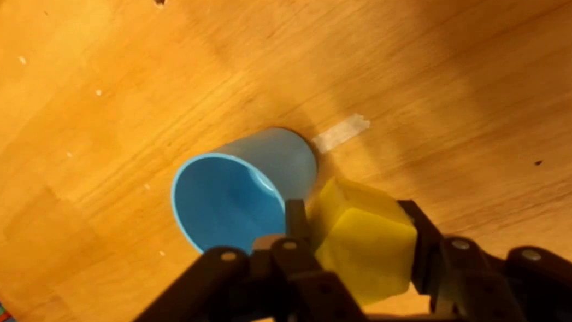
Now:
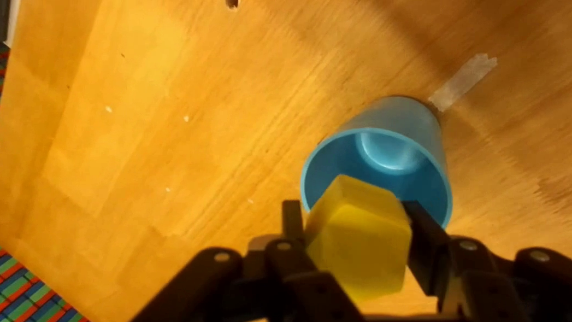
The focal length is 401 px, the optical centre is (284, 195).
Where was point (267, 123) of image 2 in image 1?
[173, 119]
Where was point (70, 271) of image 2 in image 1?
out of view
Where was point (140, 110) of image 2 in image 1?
[54, 70]
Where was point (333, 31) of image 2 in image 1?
[244, 55]
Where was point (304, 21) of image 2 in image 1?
[220, 38]
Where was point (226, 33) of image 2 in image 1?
[149, 26]
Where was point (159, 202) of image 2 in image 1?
[59, 164]
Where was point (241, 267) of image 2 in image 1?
on the gripper
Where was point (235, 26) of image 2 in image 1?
[158, 22]
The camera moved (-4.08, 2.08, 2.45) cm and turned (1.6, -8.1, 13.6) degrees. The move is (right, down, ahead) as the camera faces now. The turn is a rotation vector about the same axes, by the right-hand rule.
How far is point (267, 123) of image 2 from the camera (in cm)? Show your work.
Same point in image 1: (173, 119)
Lens distortion: small
With the camera's turn undone = (173, 119) rotated by (-1.6, 8.1, -13.6) degrees = (219, 153)
Shift in x = 219 - 267 = -48 px
Pixels from centre = 219 - 284 = -65 px
Depth = (focal length * move right - pixels from centre * move ahead) / shift = (401 * (-4.08) - (-65) * 2.45) / (-48) = (-1636.08 - (-159.25)) / (-48) = -1476.83 / (-48) = 30.8 cm
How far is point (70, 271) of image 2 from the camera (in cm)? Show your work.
Same point in image 1: out of view, so can't triangulate
Estimated depth: about 55.9 cm
